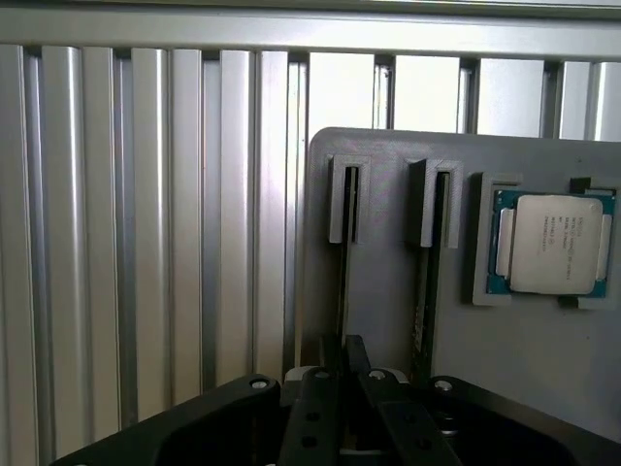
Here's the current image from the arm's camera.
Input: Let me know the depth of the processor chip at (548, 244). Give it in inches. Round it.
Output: Depth: 6 inches.
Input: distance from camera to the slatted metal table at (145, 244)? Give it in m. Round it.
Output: It's roughly 0.18 meters from the lens.
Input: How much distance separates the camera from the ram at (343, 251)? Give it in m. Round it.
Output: It's about 0.16 meters away.
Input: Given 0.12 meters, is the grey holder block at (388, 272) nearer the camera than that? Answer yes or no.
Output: no
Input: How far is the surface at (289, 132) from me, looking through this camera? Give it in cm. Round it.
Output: Estimated at 18 centimeters.
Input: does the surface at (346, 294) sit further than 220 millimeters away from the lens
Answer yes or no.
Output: no
